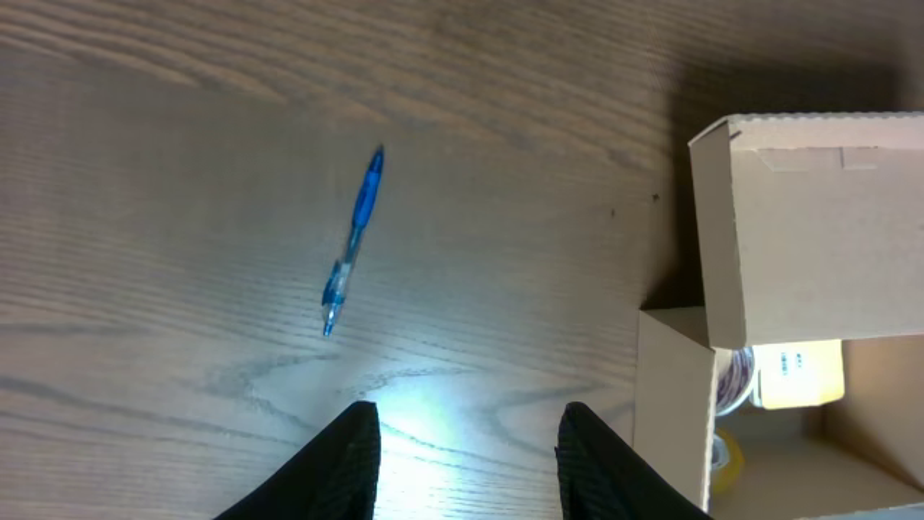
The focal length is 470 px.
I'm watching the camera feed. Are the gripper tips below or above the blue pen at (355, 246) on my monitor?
Below
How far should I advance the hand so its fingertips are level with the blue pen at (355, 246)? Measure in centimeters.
25.0 cm
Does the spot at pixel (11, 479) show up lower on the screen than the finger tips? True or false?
True
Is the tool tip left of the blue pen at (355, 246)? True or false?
False
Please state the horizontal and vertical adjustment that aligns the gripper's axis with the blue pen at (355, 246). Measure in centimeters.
Left: 8.1 cm; down: 7.3 cm
